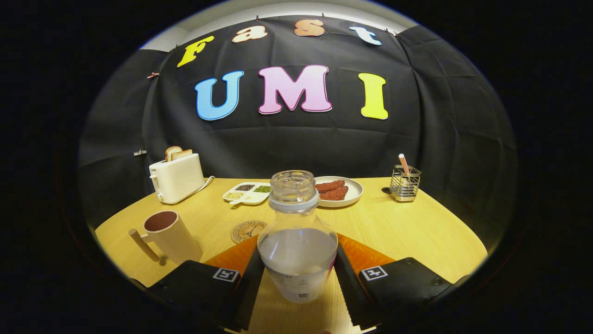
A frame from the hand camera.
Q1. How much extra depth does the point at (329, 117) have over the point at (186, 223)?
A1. 34.9 cm

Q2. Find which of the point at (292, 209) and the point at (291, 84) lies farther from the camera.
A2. The point at (291, 84)

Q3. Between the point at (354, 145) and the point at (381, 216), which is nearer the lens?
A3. The point at (381, 216)

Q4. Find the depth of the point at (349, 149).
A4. 67.4 cm

